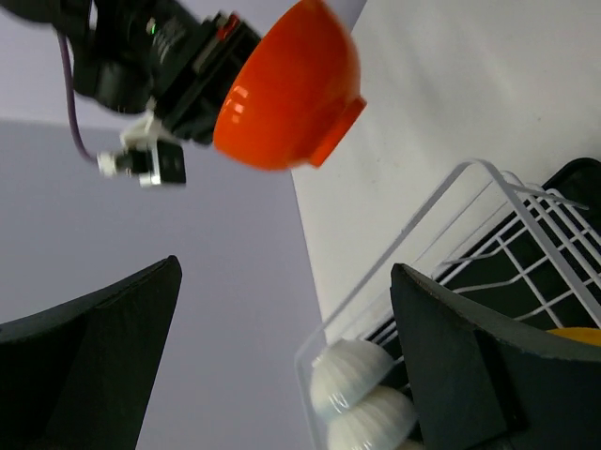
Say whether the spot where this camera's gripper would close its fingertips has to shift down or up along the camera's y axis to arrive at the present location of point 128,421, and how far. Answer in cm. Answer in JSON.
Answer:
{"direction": "down", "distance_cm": 4.0}

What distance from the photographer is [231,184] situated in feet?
2.875

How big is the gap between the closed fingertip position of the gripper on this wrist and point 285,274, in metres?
0.668

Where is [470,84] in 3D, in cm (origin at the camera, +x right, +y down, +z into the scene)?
(20.2, -16.8, 42.9)

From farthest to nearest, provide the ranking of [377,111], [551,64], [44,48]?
1. [44,48]
2. [377,111]
3. [551,64]

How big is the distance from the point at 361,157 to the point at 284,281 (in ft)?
1.044

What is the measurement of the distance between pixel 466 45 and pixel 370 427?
45.1cm

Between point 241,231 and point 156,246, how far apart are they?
184mm

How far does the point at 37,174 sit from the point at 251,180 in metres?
0.442

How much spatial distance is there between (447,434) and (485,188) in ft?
1.224

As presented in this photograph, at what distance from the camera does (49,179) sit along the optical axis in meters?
0.724

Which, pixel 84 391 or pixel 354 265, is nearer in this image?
pixel 84 391

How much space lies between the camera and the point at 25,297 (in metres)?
0.611

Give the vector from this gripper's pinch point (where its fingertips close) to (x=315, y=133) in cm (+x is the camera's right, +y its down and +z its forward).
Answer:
(1.5, -7.0, 5.7)

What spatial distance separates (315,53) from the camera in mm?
185

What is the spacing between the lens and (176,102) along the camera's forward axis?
278 mm

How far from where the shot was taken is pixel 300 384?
70.4 cm

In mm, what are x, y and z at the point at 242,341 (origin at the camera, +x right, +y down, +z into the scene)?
(-108, 220, 706)

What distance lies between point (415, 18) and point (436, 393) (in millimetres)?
559

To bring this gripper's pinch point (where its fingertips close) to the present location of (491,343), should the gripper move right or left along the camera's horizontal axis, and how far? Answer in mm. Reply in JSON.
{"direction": "right", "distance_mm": 45}

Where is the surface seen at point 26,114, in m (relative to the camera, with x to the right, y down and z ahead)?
(-0.568, -0.235, 0.758)

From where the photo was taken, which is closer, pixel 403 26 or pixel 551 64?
pixel 551 64

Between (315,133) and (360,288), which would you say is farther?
(360,288)

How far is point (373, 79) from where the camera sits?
0.616 meters

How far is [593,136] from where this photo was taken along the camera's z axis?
310mm

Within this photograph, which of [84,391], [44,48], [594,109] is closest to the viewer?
[84,391]

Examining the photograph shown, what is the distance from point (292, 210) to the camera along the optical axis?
903 mm
